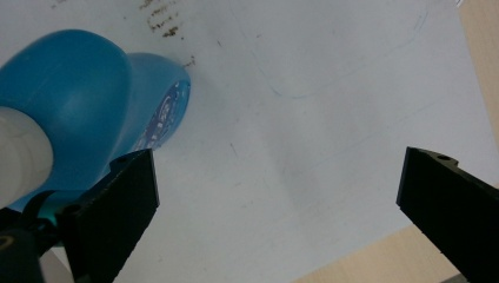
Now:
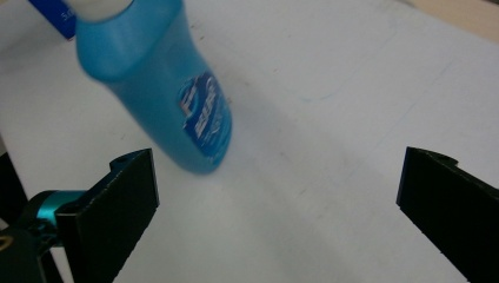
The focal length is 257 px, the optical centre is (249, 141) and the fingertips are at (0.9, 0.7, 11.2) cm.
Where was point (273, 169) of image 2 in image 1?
[219, 156]
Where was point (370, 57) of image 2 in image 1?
[366, 63]
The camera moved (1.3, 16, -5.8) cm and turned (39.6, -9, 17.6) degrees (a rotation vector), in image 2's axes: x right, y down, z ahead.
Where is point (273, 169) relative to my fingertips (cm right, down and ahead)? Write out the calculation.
Same point in image 1: (219, 156)
Lens distortion: small
Corrected for the turn = (219, 156) rotated by (-39.6, 9, -17.6) degrees = (301, 382)
Shift in y = 382 - 169 = 213 px
Pixels from centre = 382 - 141 = 241 px
Depth = (focal length * move down - pixels from centre * move ahead) / shift = (257 * 16 - 241 * (-5.8)) / 213 = (4112 - (-1397.8)) / 213 = 5509.8 / 213 = 25.9 cm
Right of the camera = (x - centre x) * depth / focal length = (273 - 249) * 25.9 / 257 = 2.4 cm
Down from the camera = (y - centre y) * depth / focal length = (169 - 141) * 25.9 / 257 = 2.8 cm
From the fingertips = (right, down, depth) - fingertips = (2.4, 2.8, 25.9) - (0.9, 0.7, 11.2) = (1.5, 2.1, 14.7) cm
Between the fingers? no
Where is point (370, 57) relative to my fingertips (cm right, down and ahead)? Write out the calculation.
Same point in image 1: (366, 63)
Lens distortion: small
Corrected for the turn = (366, 63) rotated by (-39.6, 9, -17.6) degrees = (414, 204)
Shift in y = 204 - 57 = 147 px
Pixels from centre = 204 - 141 = 63 px
Depth = (focal length * move down - pixels from centre * move ahead) / shift = (257 * 16 - 63 * (-5.8)) / 147 = (4112 - (-365.4)) / 147 = 4477.4 / 147 = 30.5 cm
Right of the camera = (x - centre x) * depth / focal length = (370 - 249) * 30.5 / 257 = 14.4 cm
Down from the camera = (y - centre y) * depth / focal length = (57 - 141) * 30.5 / 257 = -10.0 cm
From the fingertips = (right, down, depth) - fingertips = (14.4, -10.0, 30.5) - (0.9, 0.7, 11.2) = (13.5, -10.7, 19.3) cm
Between the fingers? no
